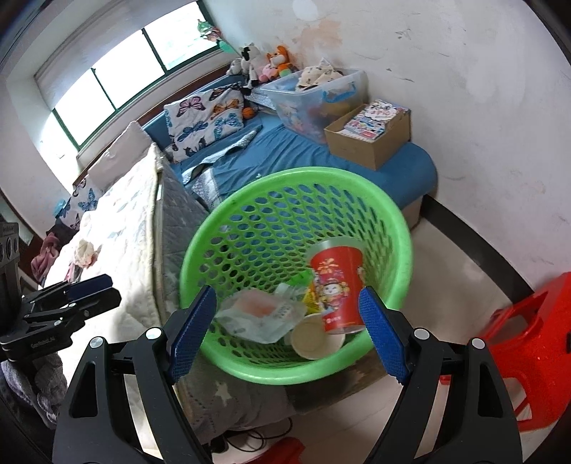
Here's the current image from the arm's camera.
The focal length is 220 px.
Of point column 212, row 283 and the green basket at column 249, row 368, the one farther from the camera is point column 212, row 283.
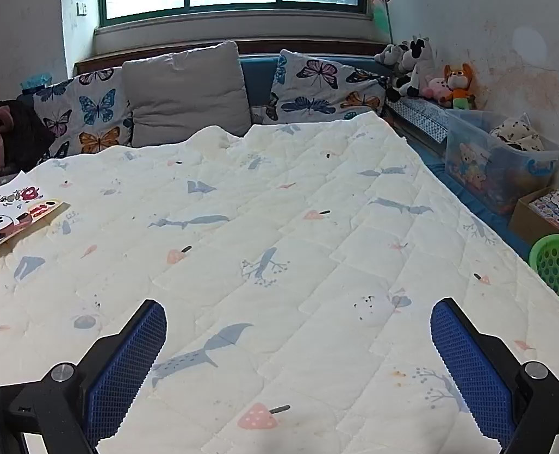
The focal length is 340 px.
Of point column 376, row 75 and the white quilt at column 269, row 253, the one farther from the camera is point column 376, row 75.
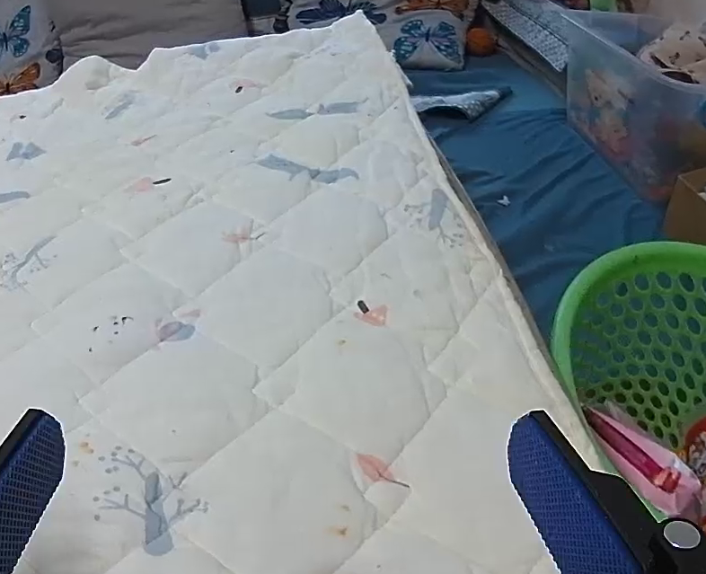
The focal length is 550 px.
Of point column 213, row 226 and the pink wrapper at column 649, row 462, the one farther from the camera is point column 213, row 226.
